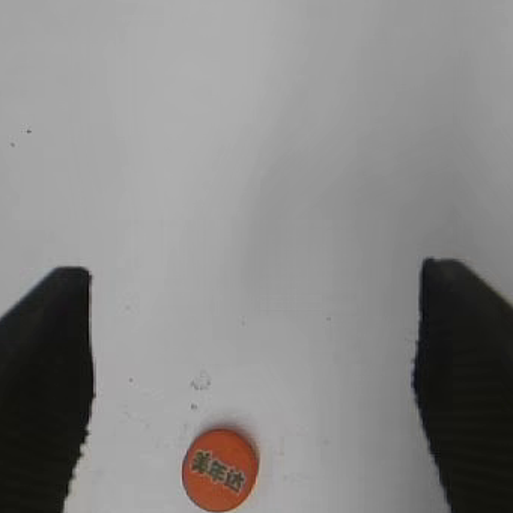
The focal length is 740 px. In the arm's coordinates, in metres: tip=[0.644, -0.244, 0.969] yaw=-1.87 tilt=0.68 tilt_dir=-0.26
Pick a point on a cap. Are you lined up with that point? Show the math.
Cap: pixel (218, 471)
Spot straight below the gripper: (261, 344)
Error right in the image ≈ -0.016 m
Error up in the image ≈ -0.047 m
Image right, in the arm's axes = (cos(yaw), sin(yaw)) = (cos(-1.87), sin(-1.87)) = (-0.295, -0.956)
Image up, in the arm's axes = (-sin(yaw), cos(yaw)) = (0.956, -0.295)
Move = error right × image right + error up × image up = -0.016 × (-0.295, -0.956) + (-0.047) × (0.956, -0.295) = (-0.040, 0.029) m
New position = tip + move = (0.644, -0.244) + (-0.040, 0.029) = (0.604, -0.215) m
Distance to move = √((-0.040)² + 0.029²) = 0.049 m
Lined up (within 0.02 m)? 0.049 ≥ 0.02, so no
